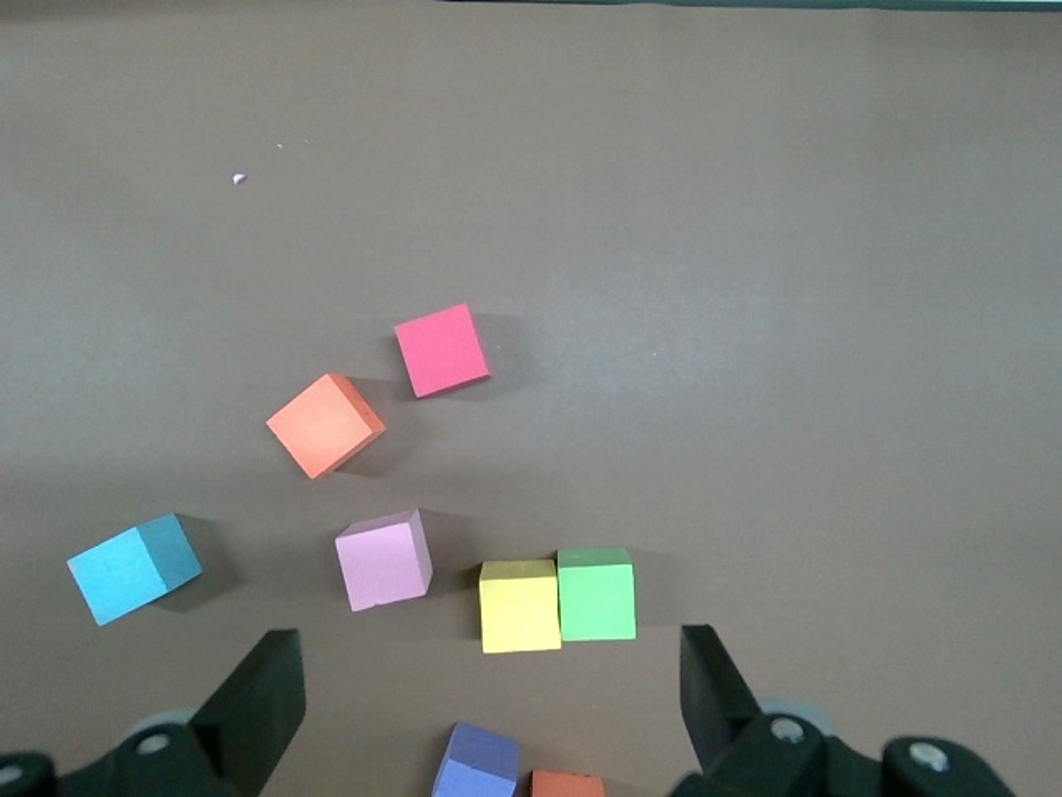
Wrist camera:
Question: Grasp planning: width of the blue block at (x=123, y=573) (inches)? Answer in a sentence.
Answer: It's about 2.2 inches across.

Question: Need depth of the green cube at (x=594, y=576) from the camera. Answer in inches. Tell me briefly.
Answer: Maybe 20.0 inches.

